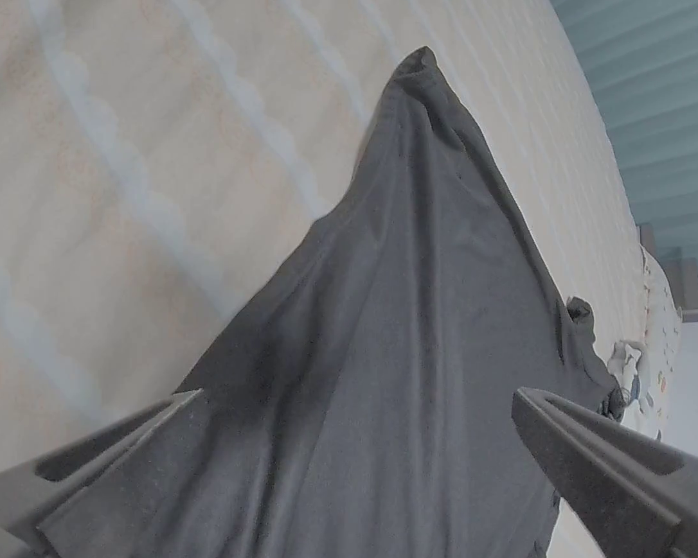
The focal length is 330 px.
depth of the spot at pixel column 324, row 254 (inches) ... 7
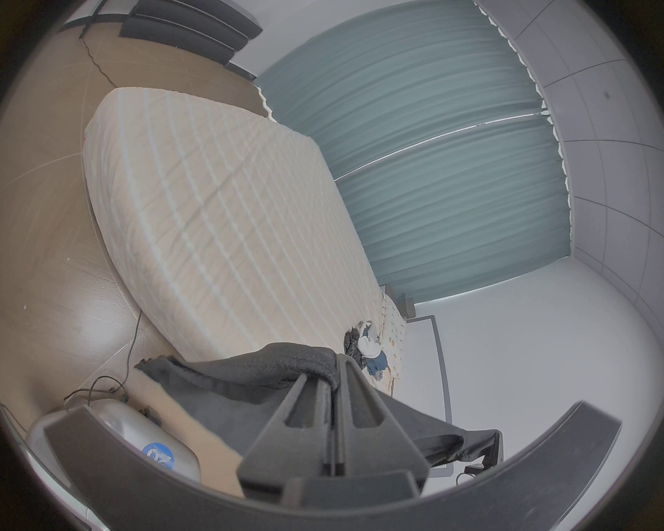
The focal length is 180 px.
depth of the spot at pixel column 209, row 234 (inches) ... 15
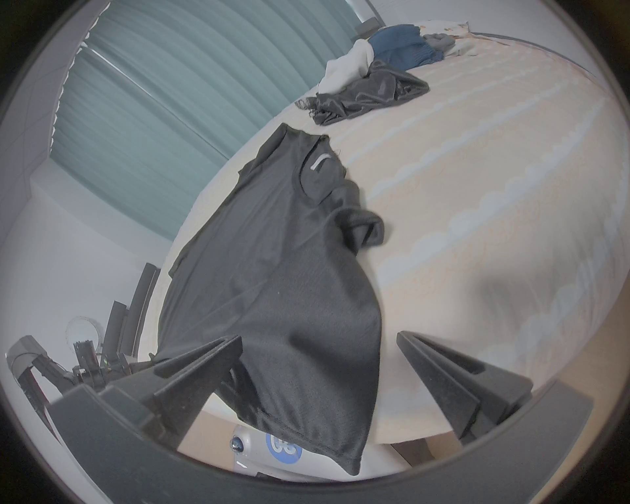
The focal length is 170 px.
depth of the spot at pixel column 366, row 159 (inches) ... 7
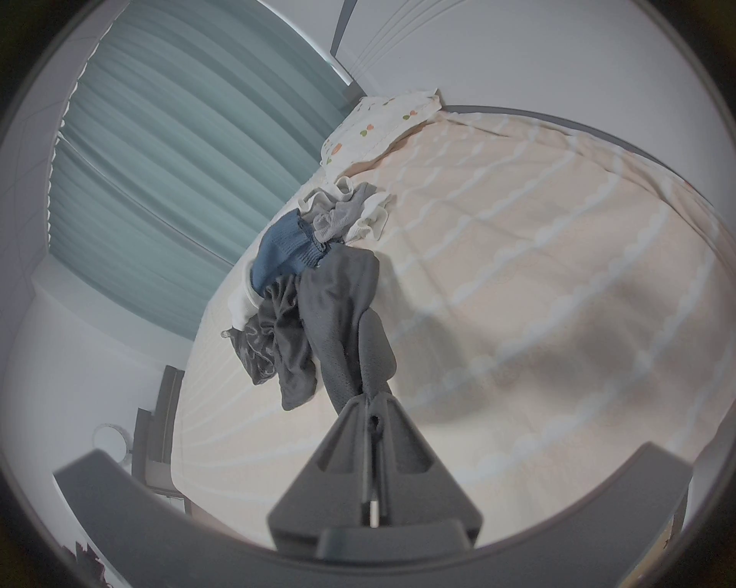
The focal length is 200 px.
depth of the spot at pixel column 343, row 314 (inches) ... 9
